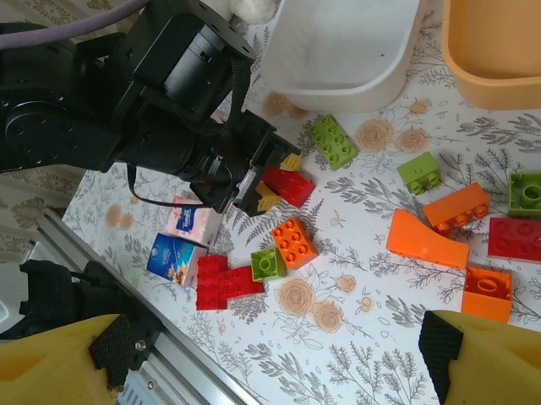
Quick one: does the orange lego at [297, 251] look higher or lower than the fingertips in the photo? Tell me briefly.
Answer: In the photo, the orange lego at [297, 251] appears higher than the fingertips.
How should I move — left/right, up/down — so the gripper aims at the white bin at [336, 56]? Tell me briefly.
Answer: 8.2 cm right and 6.3 cm up.
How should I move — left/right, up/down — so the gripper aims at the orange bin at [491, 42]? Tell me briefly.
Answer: 21.7 cm right and 7.9 cm up.
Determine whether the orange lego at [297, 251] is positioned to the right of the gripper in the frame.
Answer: Yes.
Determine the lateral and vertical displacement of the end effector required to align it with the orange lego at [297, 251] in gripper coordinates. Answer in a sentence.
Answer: Move the gripper 2.6 cm right and 11.9 cm down.
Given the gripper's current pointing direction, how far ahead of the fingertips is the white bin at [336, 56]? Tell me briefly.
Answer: 38.0 cm more.
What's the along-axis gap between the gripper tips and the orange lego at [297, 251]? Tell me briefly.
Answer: 22.0 cm more.
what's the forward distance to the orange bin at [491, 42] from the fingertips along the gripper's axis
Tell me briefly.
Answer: About 28.8 cm.
